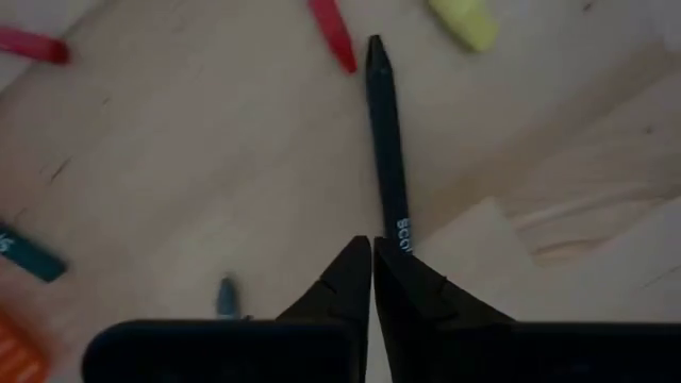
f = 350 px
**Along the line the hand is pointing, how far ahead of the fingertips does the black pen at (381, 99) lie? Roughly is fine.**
3cm.

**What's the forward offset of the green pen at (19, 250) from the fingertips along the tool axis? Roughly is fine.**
2cm.

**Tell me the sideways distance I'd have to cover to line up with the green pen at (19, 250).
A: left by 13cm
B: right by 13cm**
A

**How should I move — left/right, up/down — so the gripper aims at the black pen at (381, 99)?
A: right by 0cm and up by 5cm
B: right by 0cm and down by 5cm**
A

